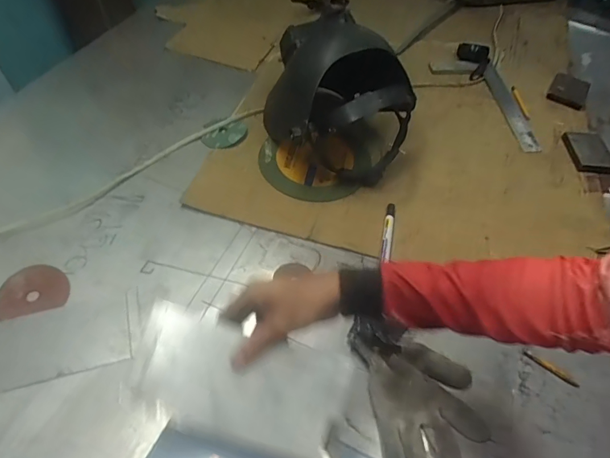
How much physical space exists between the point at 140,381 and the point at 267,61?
81.8 cm

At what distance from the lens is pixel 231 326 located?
0.441 m

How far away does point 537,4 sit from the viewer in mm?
1162

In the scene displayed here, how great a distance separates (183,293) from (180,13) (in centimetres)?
81.9

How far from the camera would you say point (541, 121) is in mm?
885

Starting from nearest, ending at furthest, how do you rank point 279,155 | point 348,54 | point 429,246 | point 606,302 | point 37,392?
point 606,302, point 37,392, point 348,54, point 429,246, point 279,155

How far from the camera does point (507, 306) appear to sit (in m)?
0.392

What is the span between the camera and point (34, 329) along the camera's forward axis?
56.9cm

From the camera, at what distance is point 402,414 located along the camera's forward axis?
0.525 metres

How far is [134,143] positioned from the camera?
823 millimetres

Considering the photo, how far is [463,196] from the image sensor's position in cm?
75.3

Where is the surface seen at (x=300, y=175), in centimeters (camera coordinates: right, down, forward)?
(-0.9, -9.8, 77.7)

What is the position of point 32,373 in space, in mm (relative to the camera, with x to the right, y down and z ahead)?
(-347, 184, 538)

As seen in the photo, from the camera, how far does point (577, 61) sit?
104.0 centimetres

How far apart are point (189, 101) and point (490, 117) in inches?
25.06

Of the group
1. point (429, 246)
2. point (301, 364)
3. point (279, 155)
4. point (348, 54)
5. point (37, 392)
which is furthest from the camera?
point (279, 155)

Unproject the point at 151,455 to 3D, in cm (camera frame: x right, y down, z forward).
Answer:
(-17.5, 25.7, 48.1)

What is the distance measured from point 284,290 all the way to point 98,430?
11.91 inches

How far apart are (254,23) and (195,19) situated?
15.7 centimetres

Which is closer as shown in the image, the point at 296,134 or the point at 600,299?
the point at 600,299

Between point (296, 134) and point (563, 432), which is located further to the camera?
point (296, 134)

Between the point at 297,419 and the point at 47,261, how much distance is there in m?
0.465

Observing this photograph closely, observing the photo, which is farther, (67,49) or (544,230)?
(67,49)
